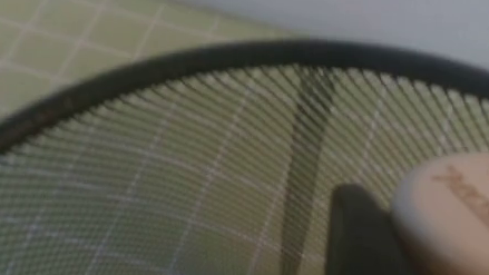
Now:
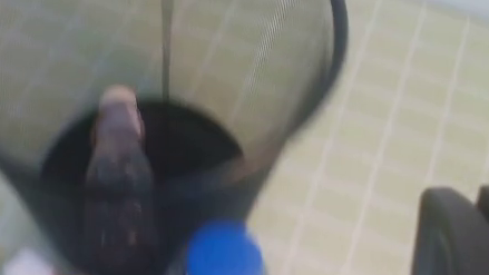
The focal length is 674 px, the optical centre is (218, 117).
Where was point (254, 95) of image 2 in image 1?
out of view
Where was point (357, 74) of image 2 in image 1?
out of view
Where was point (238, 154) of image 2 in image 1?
out of view
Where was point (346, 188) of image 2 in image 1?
out of view
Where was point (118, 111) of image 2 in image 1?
out of view
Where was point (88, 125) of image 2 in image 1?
out of view
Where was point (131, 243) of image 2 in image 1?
out of view
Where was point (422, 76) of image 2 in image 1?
out of view
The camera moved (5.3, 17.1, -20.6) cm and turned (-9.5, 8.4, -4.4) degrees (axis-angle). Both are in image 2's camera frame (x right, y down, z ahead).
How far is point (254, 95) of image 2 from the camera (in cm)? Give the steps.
In image 1: out of view, so can't triangulate
Estimated depth ≈ 65.2 cm
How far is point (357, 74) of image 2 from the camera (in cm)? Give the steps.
In image 1: out of view, so can't triangulate
Estimated depth ≈ 66.2 cm
